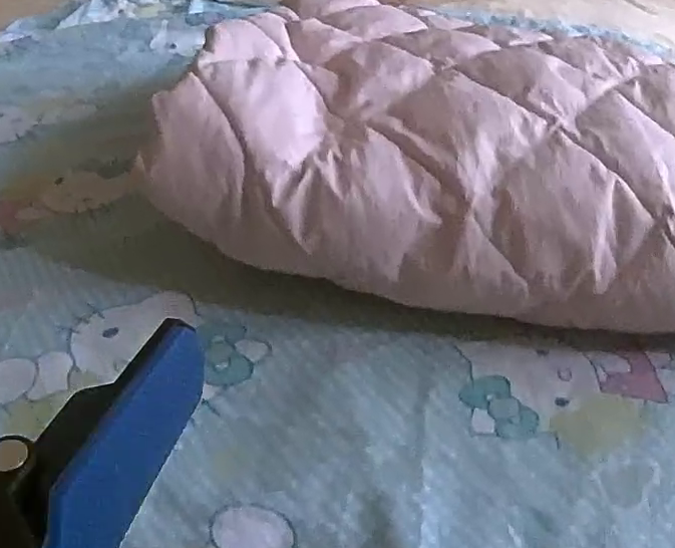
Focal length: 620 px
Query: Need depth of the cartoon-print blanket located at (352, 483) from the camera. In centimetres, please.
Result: 26.2 cm
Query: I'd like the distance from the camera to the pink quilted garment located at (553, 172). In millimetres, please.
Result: 282 mm
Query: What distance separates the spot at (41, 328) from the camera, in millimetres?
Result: 303 mm
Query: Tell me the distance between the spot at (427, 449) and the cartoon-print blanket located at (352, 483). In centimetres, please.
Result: 3.9 cm
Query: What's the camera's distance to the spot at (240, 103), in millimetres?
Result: 280 mm
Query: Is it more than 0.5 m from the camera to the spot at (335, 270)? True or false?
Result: False
